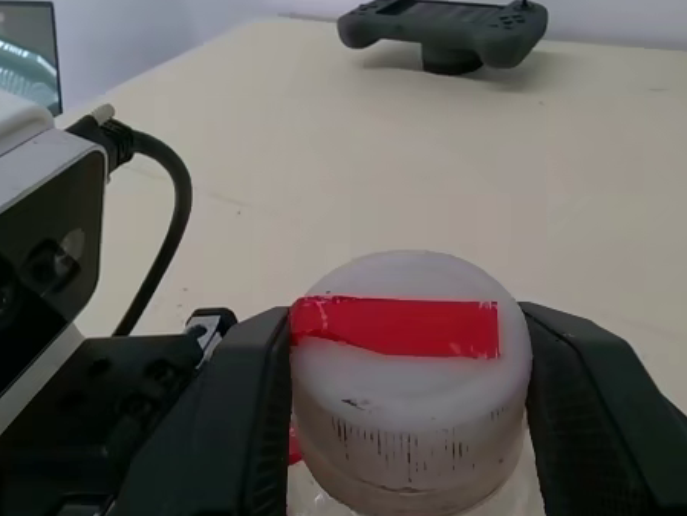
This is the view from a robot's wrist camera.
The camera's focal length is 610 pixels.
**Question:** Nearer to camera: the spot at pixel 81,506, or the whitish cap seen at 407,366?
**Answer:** whitish cap seen at 407,366

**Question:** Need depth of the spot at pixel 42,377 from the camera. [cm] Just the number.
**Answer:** 13.2

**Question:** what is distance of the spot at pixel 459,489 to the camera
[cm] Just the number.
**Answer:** 8.8

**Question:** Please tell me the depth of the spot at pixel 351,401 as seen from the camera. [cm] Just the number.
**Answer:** 8.4

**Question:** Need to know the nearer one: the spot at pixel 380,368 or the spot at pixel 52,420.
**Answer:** spot at pixel 380,368

